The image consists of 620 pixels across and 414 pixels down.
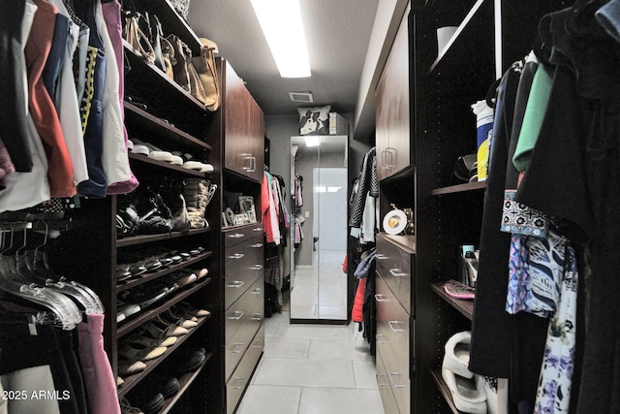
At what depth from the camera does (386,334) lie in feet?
5.62

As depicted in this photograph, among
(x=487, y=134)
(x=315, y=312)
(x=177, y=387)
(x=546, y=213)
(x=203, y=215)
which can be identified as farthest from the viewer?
(x=315, y=312)

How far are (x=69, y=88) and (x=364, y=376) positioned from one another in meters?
2.42

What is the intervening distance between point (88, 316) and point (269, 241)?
2.08m

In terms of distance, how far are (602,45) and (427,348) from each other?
1099mm

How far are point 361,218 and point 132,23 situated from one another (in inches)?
81.3

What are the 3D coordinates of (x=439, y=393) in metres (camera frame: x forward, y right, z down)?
(1.19, 0.53, 0.76)

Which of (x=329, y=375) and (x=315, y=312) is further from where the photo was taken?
(x=315, y=312)

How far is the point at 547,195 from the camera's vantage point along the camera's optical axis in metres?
0.49

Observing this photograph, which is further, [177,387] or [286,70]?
[286,70]

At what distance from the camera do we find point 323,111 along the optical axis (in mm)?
3385

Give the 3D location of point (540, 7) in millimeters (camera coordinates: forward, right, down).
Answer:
(677, 537, -465)

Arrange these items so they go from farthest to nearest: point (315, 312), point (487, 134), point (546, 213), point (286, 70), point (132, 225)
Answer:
point (315, 312) > point (286, 70) > point (132, 225) > point (487, 134) > point (546, 213)

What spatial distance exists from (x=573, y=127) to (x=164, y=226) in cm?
126

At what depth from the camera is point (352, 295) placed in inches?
134

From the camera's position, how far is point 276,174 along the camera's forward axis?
12.2 feet

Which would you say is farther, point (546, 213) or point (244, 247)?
point (244, 247)

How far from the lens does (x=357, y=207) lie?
8.63ft

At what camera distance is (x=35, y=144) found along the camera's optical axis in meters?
0.59

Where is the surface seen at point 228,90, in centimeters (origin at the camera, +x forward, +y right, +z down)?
(169, -48, -68)

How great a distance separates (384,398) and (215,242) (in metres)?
1.41

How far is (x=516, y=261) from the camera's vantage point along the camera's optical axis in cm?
59

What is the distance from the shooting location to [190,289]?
56.6 inches
